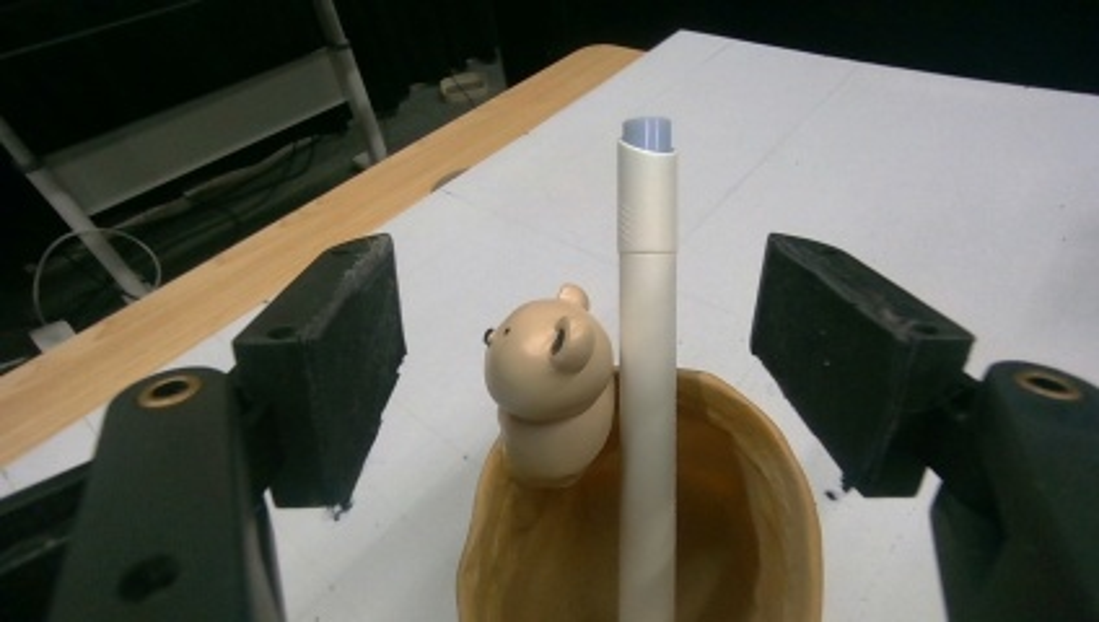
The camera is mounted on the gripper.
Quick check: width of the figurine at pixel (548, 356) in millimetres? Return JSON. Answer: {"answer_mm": 24}
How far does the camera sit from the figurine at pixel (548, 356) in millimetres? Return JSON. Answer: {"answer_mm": 105}
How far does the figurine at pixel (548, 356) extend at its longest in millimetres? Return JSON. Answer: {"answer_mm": 38}
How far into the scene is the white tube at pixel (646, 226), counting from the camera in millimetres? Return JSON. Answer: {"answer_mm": 115}
